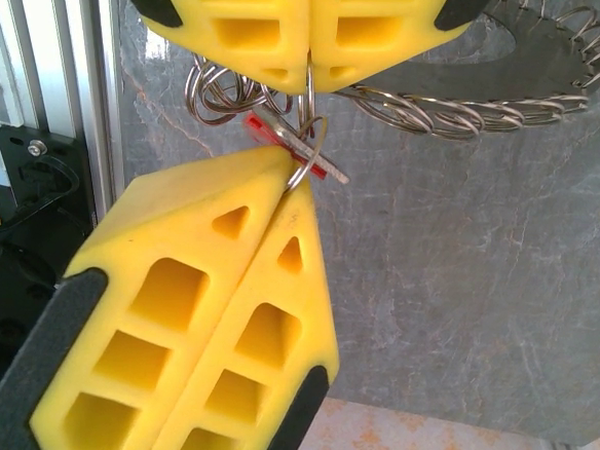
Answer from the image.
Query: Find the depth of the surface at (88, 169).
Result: Around 361 millimetres.
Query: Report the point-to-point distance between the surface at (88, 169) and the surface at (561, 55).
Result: Around 358 millimetres.
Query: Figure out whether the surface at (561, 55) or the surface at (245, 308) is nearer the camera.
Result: The surface at (245, 308).
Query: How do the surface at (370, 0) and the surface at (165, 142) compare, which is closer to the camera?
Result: The surface at (370, 0).
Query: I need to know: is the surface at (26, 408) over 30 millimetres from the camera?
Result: Yes.
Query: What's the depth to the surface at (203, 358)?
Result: Around 69 millimetres.
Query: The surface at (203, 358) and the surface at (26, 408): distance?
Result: Around 27 millimetres.
